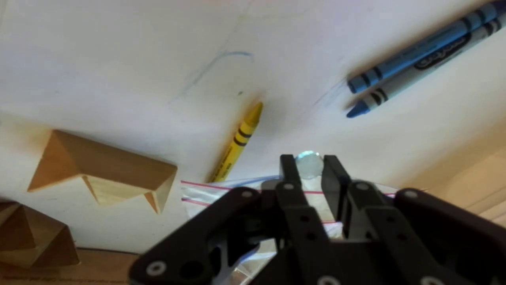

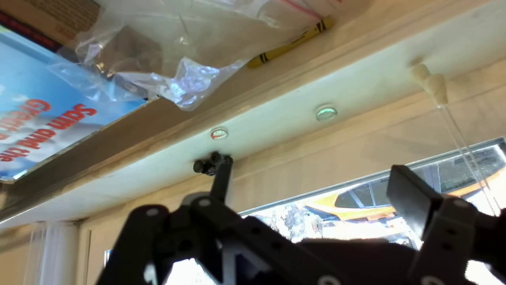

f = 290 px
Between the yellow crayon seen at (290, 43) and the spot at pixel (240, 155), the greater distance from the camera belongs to the spot at pixel (240, 155).
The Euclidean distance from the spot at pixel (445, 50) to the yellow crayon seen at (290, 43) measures 12.4 centimeters.
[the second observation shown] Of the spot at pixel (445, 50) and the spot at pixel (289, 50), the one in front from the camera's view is the spot at pixel (445, 50).
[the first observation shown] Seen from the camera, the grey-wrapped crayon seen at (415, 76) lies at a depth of 15.5 centimeters.
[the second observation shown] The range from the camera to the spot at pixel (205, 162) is 31.4 centimeters.
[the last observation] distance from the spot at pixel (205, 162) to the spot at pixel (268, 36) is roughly 14.5 centimeters
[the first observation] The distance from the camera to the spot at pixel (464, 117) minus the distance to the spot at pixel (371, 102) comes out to 4.6 centimeters.
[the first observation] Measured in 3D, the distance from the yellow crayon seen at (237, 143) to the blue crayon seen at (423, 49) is 10.6 centimeters.
